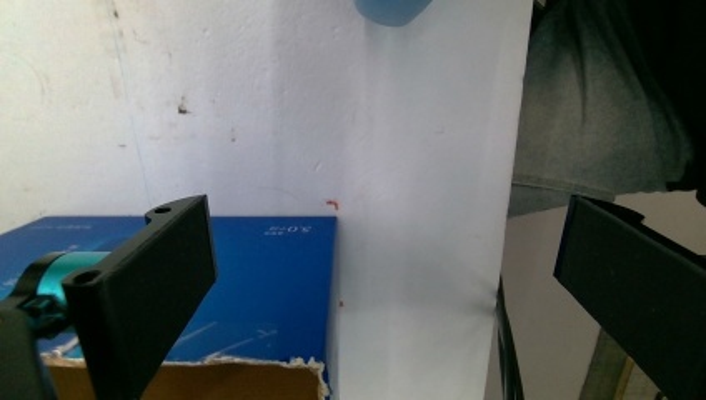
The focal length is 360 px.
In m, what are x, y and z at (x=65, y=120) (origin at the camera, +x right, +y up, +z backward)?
(-0.221, 0.061, -0.275)

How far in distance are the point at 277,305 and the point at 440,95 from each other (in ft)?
0.621

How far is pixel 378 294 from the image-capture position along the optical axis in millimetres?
324

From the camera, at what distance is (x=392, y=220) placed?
302 millimetres

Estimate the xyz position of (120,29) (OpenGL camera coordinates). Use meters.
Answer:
(-0.166, 0.122, -0.255)

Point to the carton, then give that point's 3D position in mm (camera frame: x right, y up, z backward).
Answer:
(250,282), at (-58, -47, -205)

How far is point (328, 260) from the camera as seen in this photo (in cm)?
22.8

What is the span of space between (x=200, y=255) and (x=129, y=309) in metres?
0.028

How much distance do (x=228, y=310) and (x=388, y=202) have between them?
0.517 ft

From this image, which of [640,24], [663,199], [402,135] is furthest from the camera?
[663,199]

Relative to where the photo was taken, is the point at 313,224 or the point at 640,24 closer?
the point at 313,224

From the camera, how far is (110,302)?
60mm

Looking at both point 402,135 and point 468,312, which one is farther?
point 468,312

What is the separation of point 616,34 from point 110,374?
1.477 ft

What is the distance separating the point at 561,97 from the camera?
1.190 feet

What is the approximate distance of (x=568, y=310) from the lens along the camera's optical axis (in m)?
1.074

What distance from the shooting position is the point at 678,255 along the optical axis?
65mm

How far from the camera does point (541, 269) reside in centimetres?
102.1
